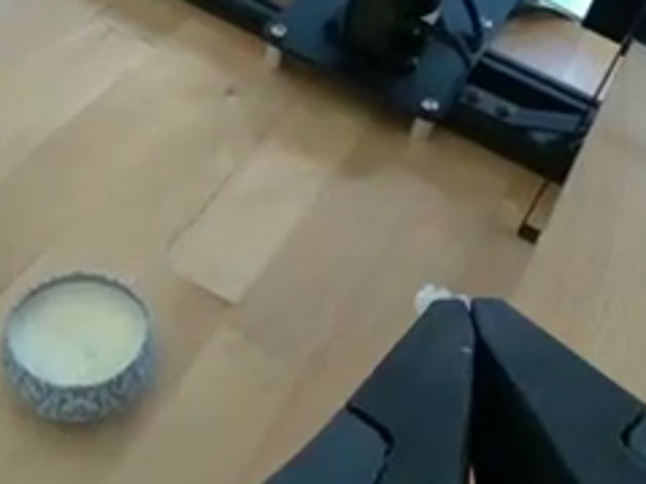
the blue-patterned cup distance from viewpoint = 36.6 centimetres
